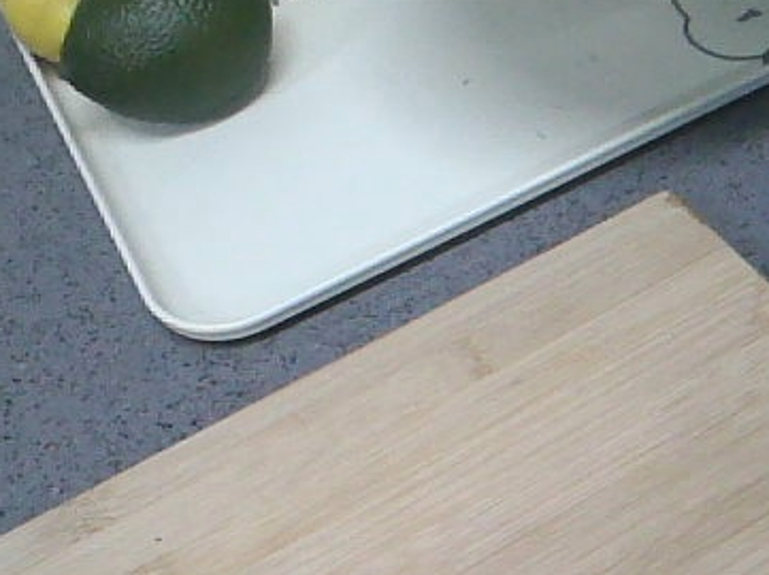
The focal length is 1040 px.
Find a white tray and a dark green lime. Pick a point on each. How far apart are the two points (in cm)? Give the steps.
White tray: pixel (446, 86), depth ~ 44.5 cm
Dark green lime: pixel (171, 28), depth ~ 40.7 cm
Gap in the image plane ~ 10.7 cm
Depth gap = 44.5 - 40.7 = 3.8 cm
Distance = sqrt(gap in the image plane**2 + depth gap**2) = sqrt(10.7**2 + 3.8**2) = 11.4 cm
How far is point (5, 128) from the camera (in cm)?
47.1
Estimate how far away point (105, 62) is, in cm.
41.2
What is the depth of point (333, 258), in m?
0.40
